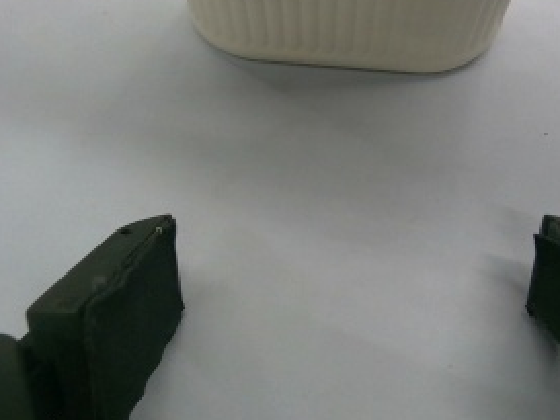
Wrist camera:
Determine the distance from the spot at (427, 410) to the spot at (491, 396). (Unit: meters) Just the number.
0.014

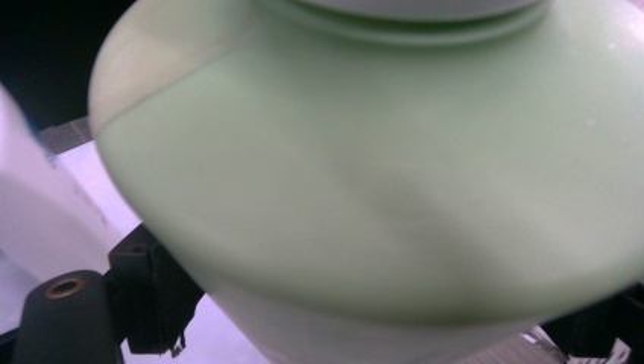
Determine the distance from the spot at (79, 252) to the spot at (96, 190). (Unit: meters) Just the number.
0.176

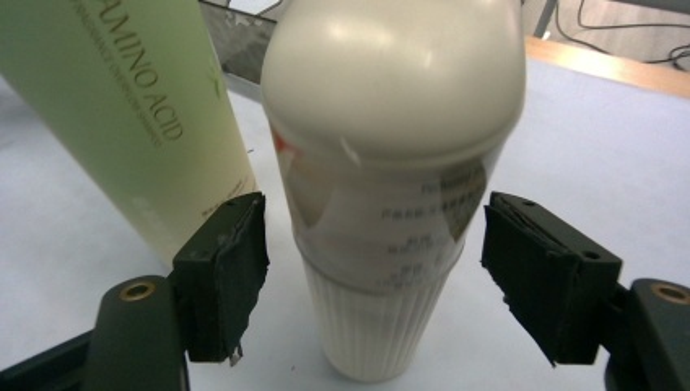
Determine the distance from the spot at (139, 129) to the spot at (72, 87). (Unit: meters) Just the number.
0.025

